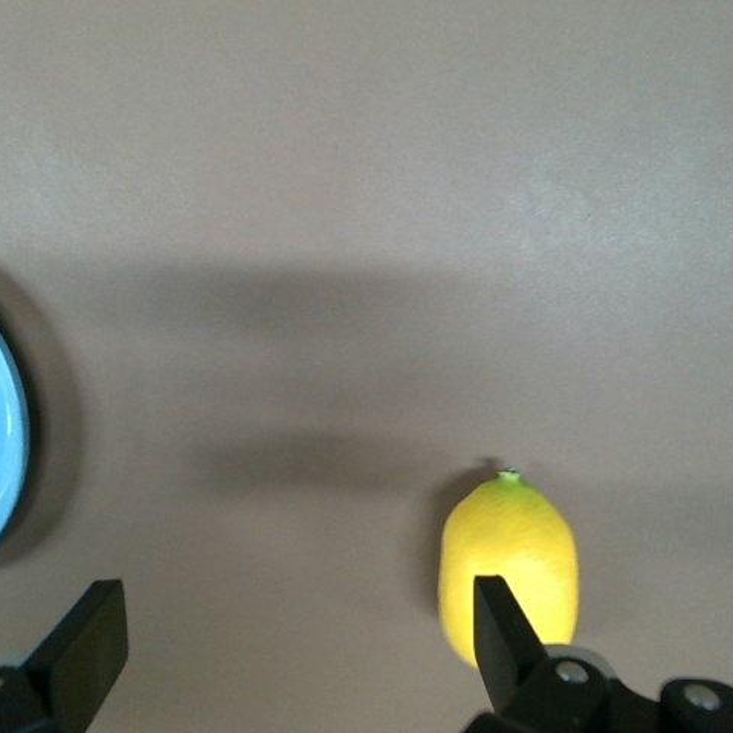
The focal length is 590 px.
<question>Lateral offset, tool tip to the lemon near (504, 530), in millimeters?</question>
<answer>80 mm to the right, roughly.</answer>
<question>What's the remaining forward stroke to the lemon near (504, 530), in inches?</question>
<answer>Estimated 3.1 in.</answer>
